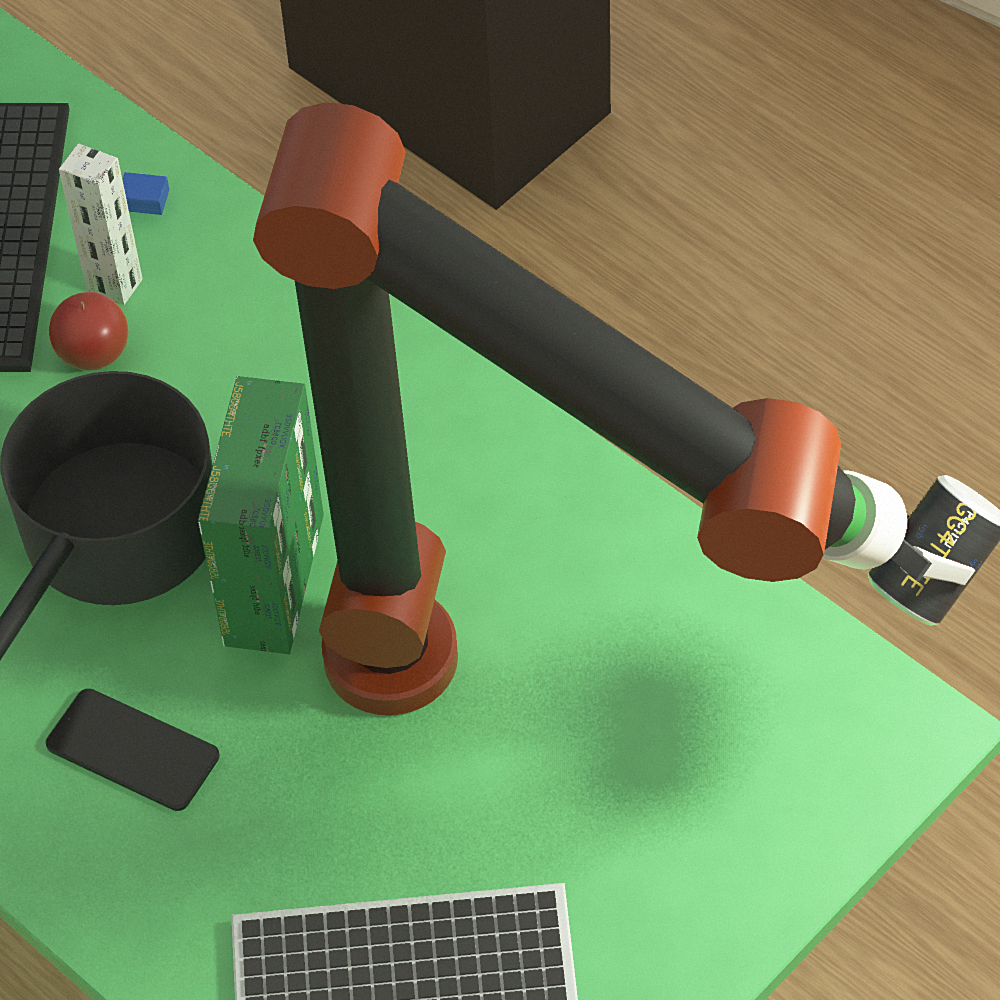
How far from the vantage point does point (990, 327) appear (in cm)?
427.0

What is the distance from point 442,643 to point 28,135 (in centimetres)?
80.4

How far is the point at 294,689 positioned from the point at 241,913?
23.9 cm

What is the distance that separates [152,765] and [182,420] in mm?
357

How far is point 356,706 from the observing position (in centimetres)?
290.6

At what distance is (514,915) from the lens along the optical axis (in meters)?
2.765

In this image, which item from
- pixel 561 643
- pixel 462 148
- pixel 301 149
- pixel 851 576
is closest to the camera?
pixel 301 149

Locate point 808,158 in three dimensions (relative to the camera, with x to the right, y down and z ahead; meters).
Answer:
(0.444, -0.492, 4.456)

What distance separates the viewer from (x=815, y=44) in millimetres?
4583

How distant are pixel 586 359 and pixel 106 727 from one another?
76.6 centimetres

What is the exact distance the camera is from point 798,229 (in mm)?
4381

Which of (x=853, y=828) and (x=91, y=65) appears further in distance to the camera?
(x=91, y=65)

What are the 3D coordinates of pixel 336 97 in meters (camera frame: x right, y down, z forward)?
(-0.240, -0.591, 4.541)

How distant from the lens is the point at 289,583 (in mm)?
2904

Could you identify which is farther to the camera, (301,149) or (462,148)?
(462,148)

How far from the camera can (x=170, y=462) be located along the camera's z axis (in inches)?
121.25

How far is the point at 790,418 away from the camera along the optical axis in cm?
237.9
